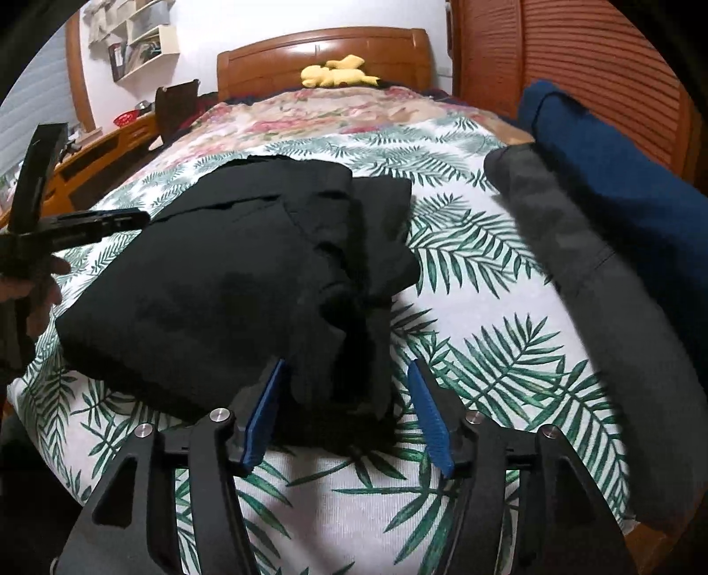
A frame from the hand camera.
Query: Where in the image can you see a black garment?
Result: (213,283)
Query: Check: the spot at (392,432) nearer than 30 centimeters to camera?
Result: yes
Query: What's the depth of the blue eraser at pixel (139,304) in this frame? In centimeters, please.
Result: not in this picture
